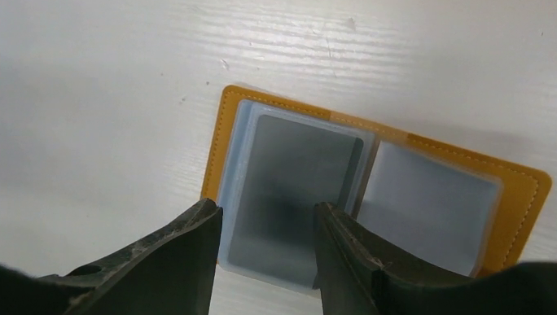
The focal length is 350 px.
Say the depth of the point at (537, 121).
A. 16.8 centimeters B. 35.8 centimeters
A
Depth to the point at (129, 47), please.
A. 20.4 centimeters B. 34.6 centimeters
A
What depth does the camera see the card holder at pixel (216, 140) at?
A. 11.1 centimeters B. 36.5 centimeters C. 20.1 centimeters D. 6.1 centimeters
C
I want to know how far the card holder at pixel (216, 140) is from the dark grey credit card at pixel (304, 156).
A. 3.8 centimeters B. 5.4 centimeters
B
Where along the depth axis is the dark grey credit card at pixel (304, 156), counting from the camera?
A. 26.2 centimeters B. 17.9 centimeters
B
